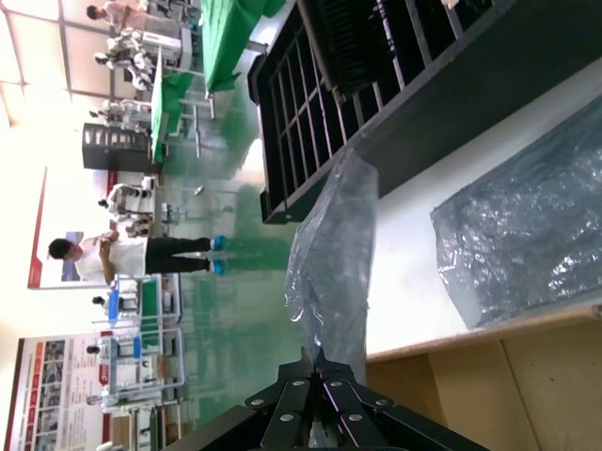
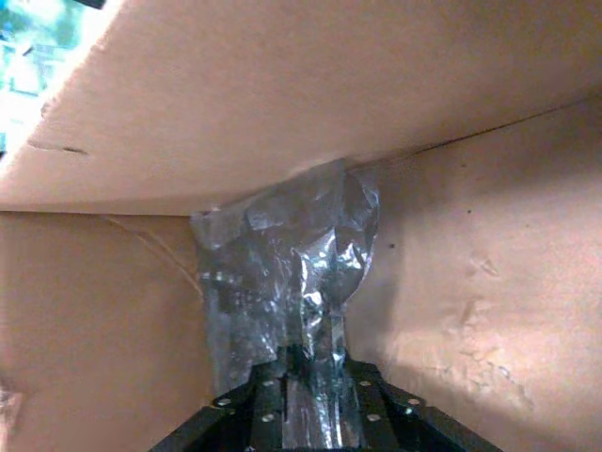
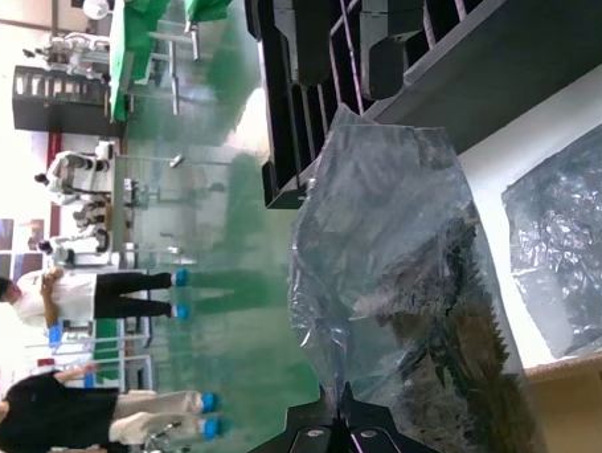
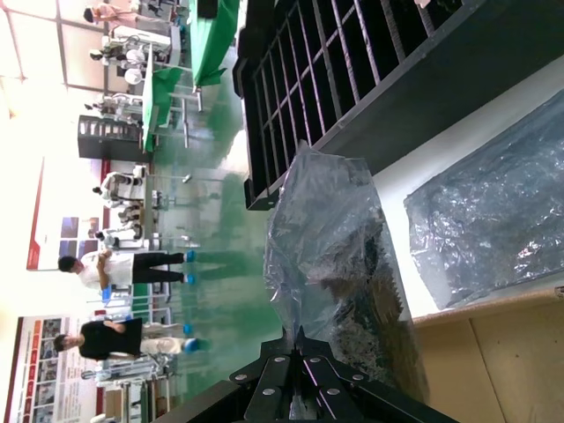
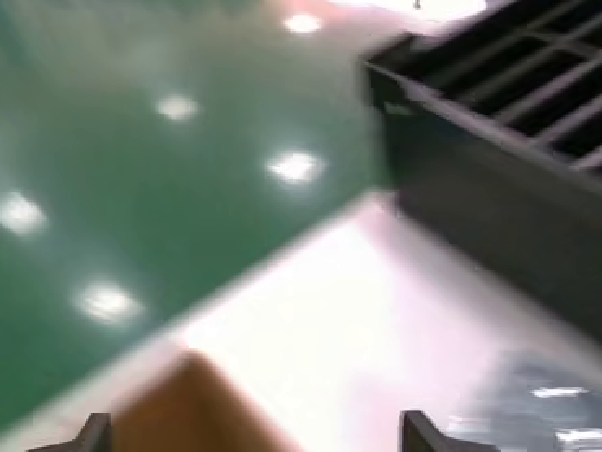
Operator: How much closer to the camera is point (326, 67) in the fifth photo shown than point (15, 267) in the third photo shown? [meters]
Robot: 4.46 meters
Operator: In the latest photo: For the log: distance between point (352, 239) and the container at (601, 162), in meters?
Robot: About 0.23 meters
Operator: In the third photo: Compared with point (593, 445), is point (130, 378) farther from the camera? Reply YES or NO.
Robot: YES
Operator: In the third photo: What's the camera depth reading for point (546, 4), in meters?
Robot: About 0.34 meters
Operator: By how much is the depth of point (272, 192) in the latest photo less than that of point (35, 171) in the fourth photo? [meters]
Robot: 4.93 meters
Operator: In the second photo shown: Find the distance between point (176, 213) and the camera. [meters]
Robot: About 0.28 meters
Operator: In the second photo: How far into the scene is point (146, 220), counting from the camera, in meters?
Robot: About 0.27 meters
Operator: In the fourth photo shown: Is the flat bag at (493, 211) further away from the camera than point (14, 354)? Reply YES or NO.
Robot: NO
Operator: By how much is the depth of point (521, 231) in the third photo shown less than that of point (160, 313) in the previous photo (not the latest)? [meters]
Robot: 5.79 meters
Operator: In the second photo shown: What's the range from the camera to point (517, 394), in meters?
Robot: About 0.16 meters
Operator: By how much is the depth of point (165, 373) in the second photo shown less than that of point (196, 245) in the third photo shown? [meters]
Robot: 4.40 meters
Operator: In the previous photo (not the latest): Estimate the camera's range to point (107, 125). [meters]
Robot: About 7.04 meters
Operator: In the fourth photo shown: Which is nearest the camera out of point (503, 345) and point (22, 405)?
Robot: Point (503, 345)
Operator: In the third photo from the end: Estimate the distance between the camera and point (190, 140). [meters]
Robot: About 4.98 meters
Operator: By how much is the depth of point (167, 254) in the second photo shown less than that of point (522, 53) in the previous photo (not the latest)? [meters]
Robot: 0.05 meters
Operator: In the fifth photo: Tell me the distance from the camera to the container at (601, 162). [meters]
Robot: About 0.45 meters
